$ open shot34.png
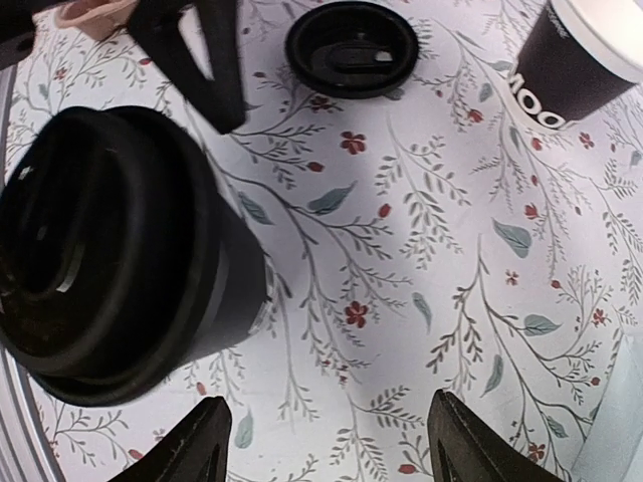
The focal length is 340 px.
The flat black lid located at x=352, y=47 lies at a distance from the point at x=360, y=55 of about 1 cm.
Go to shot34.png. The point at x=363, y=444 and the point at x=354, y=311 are 8 cm apart.
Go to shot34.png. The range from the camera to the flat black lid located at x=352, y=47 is 22 cm.
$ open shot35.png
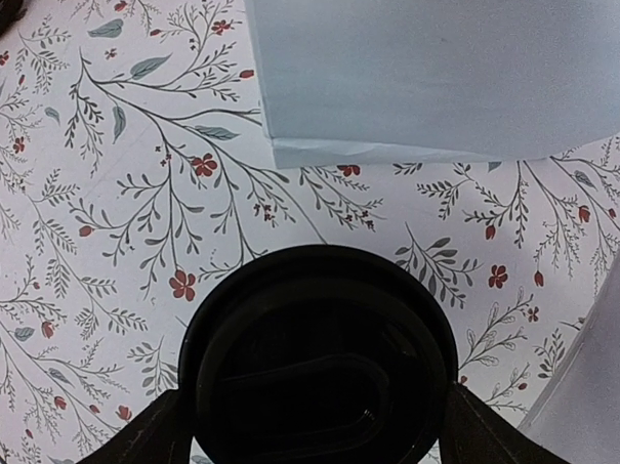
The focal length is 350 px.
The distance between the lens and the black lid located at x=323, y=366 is 10 cm.
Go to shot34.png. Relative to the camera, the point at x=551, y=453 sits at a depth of 17 cm.
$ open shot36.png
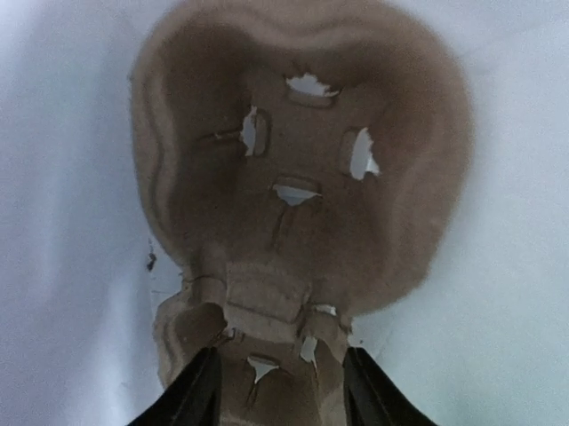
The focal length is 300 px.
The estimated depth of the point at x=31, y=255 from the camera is 15 cm.
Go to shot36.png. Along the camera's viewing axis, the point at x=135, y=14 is 12 cm out.
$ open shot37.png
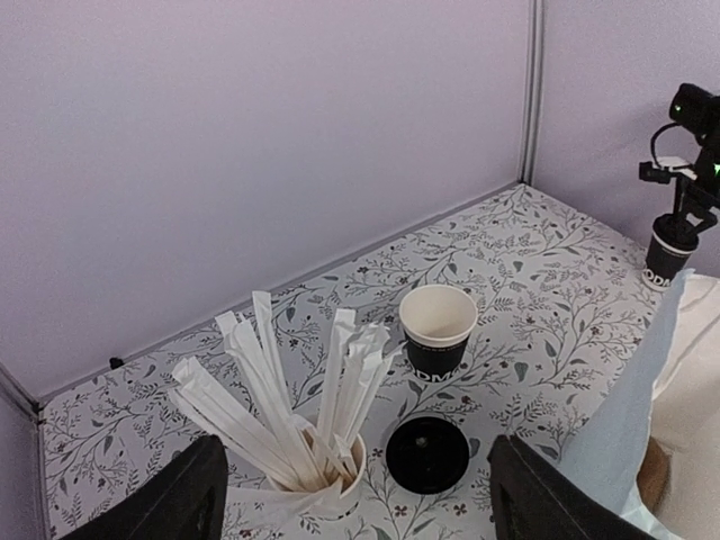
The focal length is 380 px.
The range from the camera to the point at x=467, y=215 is 77 cm.
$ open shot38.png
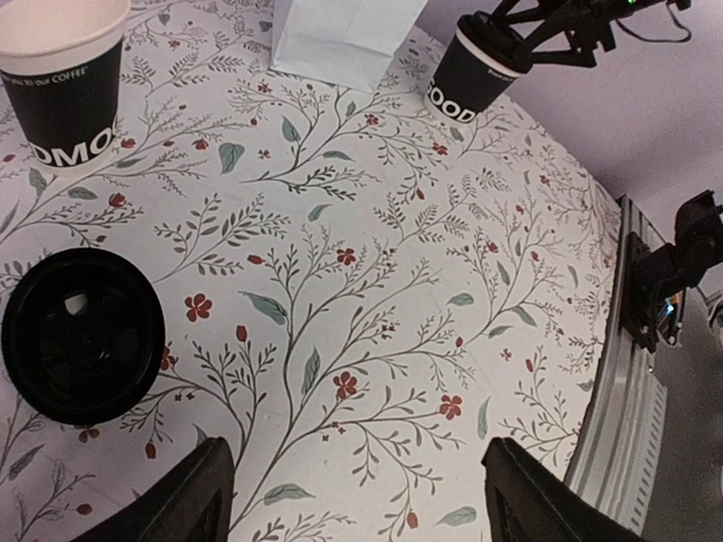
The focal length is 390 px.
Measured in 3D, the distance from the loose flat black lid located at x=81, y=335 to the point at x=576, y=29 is 42 cm.
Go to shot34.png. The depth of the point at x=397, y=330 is 19 cm.
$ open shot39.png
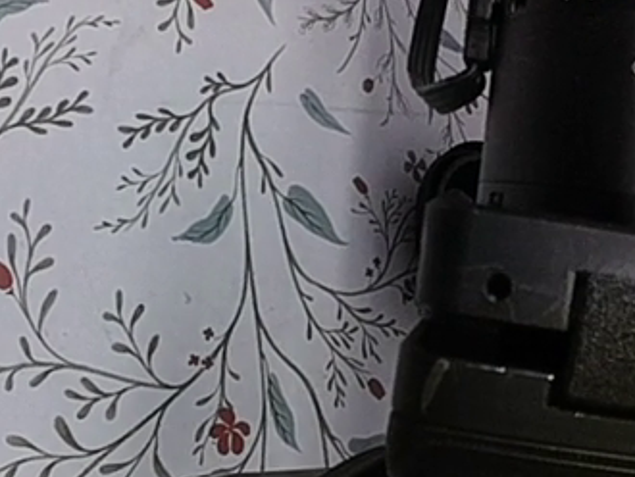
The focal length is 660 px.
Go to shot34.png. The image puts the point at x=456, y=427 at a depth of 7 cm.
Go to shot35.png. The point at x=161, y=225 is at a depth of 21 cm.
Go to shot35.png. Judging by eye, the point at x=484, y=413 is 7 cm from the camera.
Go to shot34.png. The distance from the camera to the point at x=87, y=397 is 6 cm.
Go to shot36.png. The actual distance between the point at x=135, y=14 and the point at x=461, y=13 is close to 18 cm.
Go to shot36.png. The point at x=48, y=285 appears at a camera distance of 16 cm.
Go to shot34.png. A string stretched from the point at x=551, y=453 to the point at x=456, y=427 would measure 19 cm.
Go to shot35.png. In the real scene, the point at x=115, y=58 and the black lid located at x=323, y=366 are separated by 25 cm, point to point.
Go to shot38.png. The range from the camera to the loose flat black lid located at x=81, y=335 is 16 cm.
